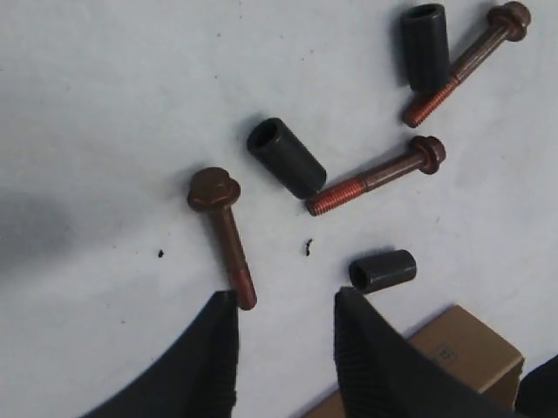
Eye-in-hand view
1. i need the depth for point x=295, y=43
0.165 metres.
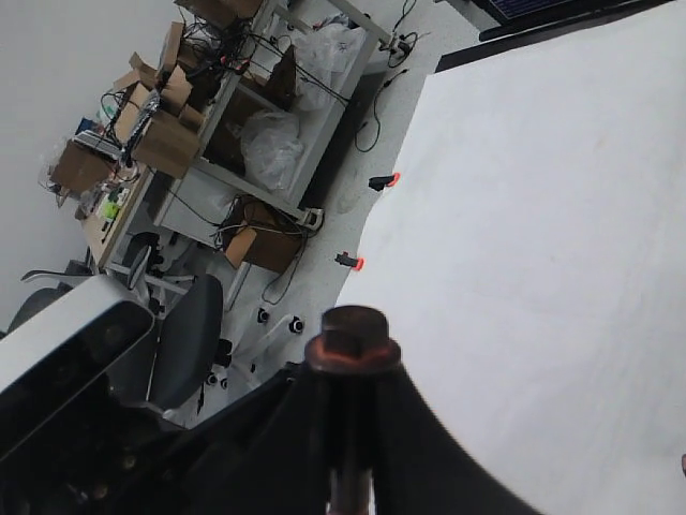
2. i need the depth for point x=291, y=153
2.312 metres.
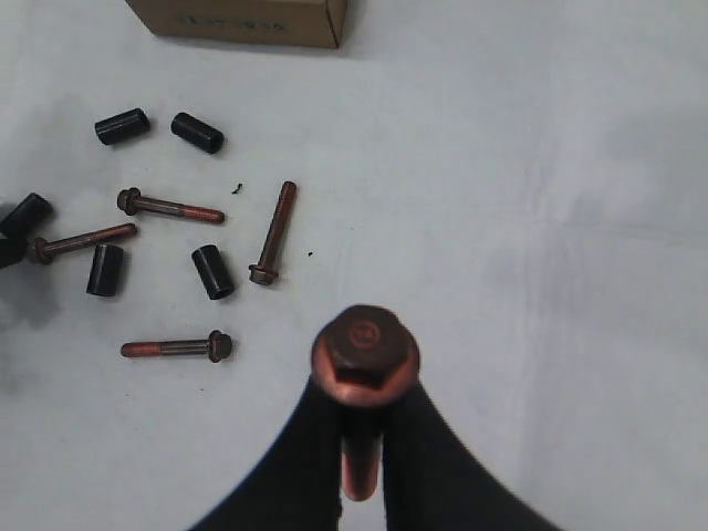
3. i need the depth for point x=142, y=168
0.397 metres.
